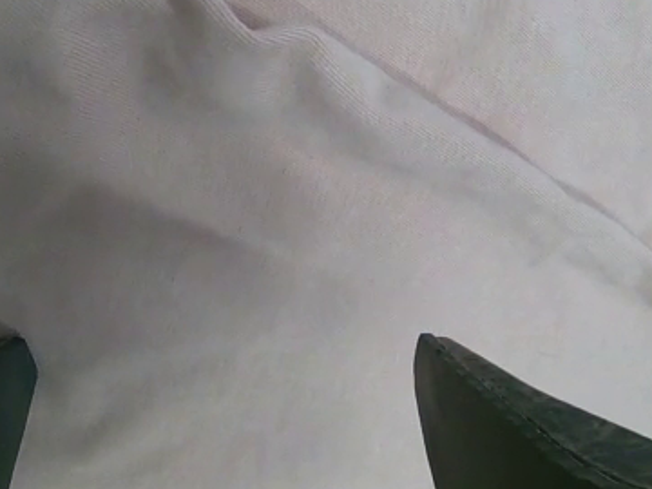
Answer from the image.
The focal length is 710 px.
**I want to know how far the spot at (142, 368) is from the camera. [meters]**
Approximately 0.164 meters.

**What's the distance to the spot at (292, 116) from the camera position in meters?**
Approximately 0.161 meters.

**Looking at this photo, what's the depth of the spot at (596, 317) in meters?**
Approximately 0.256 meters.

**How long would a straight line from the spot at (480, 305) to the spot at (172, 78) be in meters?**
Approximately 0.122 meters.

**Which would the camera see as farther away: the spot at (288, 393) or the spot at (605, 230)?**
The spot at (605, 230).

